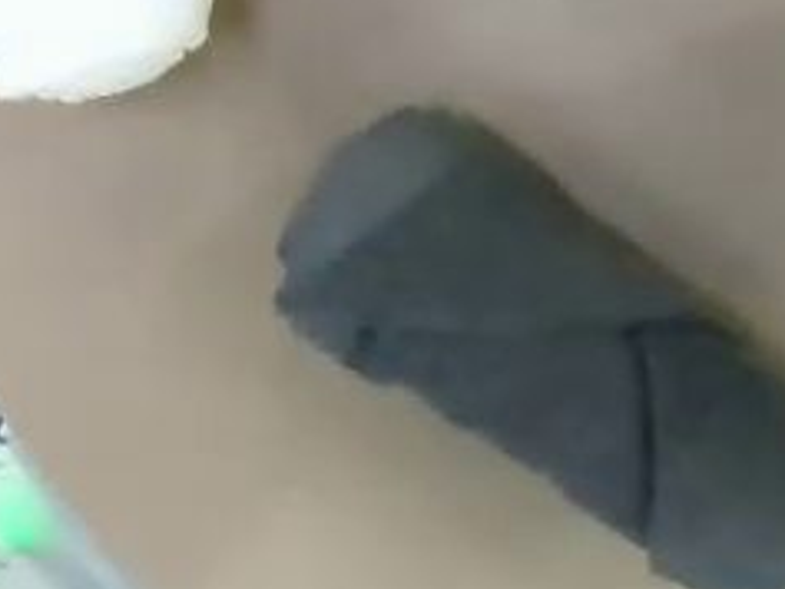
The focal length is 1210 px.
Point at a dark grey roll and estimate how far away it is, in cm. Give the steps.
Pixel: (448, 276)
Edge pixels: (520, 461), (652, 263)
Apparent span = √((652 - 520)² + (461 - 263)²) = 238 px
Physical span ≈ 7.6 cm
Distance = focal length · physical span / apparent span = 1210 · 7.6 / 238 = 38.6 cm
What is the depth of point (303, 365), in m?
0.447
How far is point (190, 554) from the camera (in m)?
0.484
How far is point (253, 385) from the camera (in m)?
0.452
